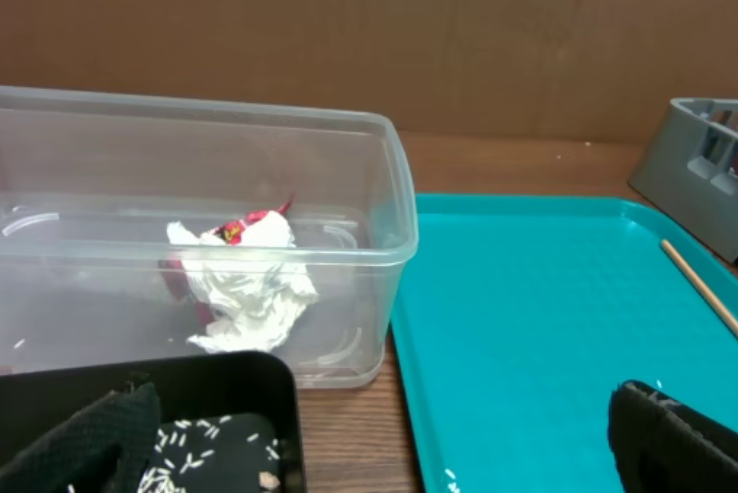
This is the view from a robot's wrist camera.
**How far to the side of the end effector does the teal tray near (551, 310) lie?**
126 mm to the right

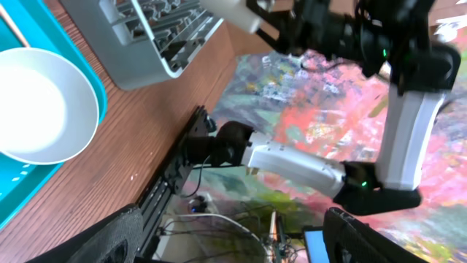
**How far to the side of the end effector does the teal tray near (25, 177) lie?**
233 mm to the left

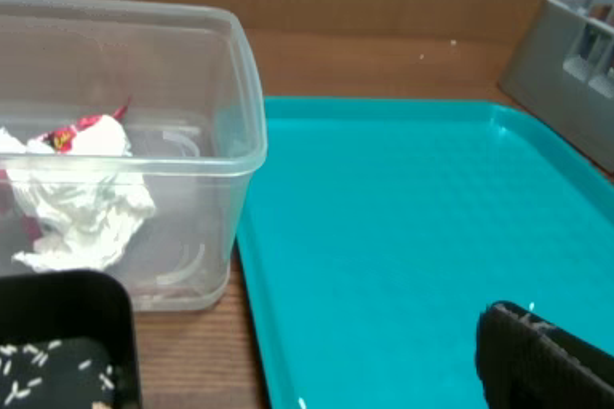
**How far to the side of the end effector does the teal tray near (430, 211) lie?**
143 mm to the right

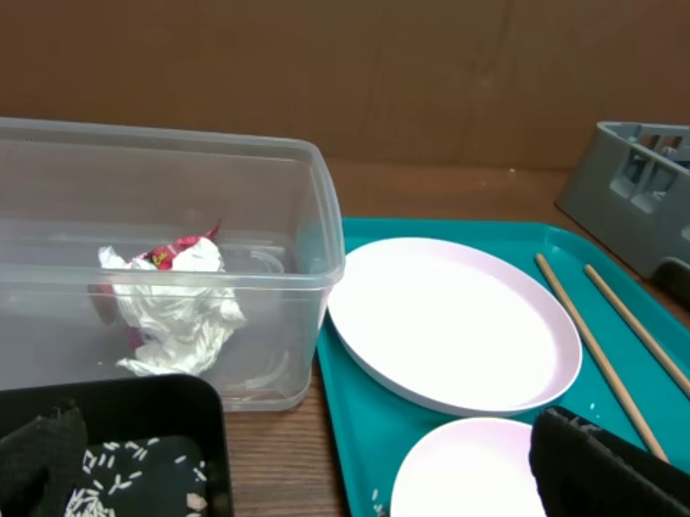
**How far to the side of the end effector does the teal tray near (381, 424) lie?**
44 mm to the right

